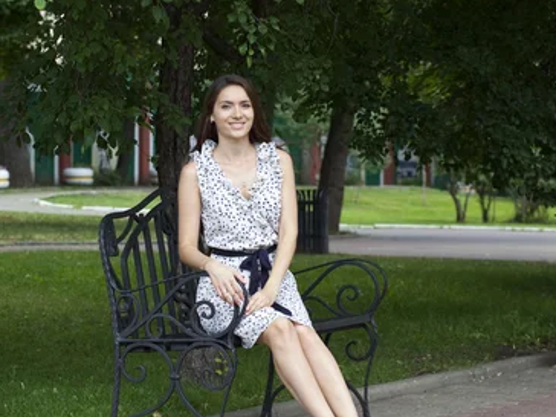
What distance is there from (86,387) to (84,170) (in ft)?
168

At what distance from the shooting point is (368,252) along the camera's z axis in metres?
26.9

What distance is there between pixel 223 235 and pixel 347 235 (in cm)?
2469

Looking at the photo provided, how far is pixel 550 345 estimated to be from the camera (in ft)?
42.4

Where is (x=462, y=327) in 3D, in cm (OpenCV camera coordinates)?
(149, 97, 1377)

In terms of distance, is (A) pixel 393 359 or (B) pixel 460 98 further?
(B) pixel 460 98

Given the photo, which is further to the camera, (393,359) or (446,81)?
(446,81)

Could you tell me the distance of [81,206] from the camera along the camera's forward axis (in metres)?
45.3

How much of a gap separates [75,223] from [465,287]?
1652cm

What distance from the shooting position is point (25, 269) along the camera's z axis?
769 inches

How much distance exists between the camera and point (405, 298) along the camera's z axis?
16738mm

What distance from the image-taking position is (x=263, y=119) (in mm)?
8244

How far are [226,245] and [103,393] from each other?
177 cm

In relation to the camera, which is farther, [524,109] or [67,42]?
[524,109]

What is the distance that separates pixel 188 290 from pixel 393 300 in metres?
8.01

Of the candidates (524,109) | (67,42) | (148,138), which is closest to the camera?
(67,42)

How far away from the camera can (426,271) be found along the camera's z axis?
21.1 metres

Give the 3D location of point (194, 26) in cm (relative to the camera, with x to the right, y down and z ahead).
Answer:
(-49, -108, 1000)

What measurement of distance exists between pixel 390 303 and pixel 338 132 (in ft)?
49.2

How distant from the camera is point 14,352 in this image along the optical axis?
11676 mm

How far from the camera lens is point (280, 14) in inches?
442

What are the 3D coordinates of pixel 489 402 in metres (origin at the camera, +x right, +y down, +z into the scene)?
(1.23, 1.13, 9.89)

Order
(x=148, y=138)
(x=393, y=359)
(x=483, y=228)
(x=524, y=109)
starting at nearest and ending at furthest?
(x=393, y=359), (x=524, y=109), (x=483, y=228), (x=148, y=138)
